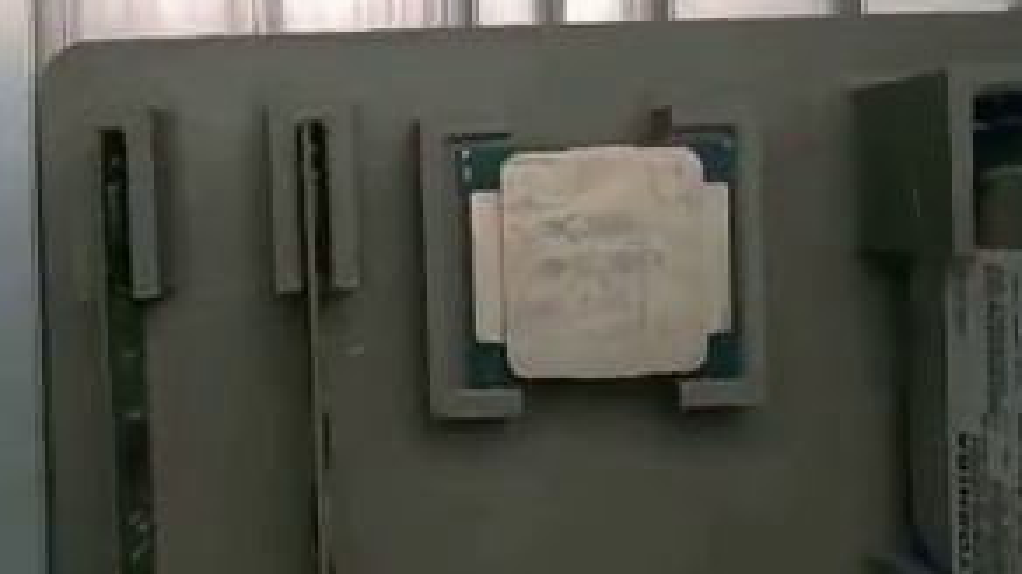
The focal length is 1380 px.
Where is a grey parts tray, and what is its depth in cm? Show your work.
Pixel: (292, 439)
Edge pixels: (52, 539), (906, 512)
Apparent span = √((906 − 52)² + (539 − 512)²) = 854 px
Physical span ≈ 17.0 cm
Distance from the camera = focal length × physical span ÷ apparent span = 1380 × 17.0 ÷ 854 = 27.5 cm
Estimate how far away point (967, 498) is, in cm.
24.5
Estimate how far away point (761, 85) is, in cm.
27.3
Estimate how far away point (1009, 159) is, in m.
0.231
